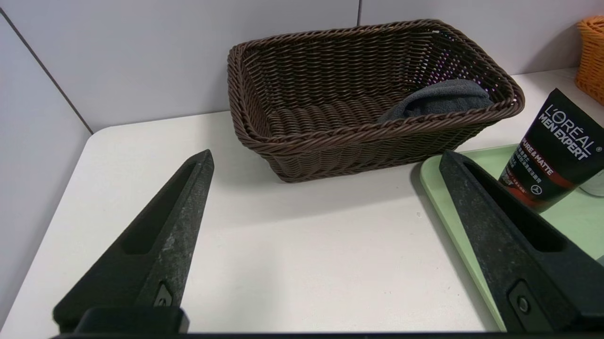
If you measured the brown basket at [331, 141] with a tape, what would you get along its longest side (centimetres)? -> 29.8 cm
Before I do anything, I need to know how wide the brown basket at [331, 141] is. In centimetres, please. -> 19.1 cm
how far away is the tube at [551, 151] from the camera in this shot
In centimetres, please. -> 25.8 cm
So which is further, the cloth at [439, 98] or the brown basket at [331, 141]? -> The cloth
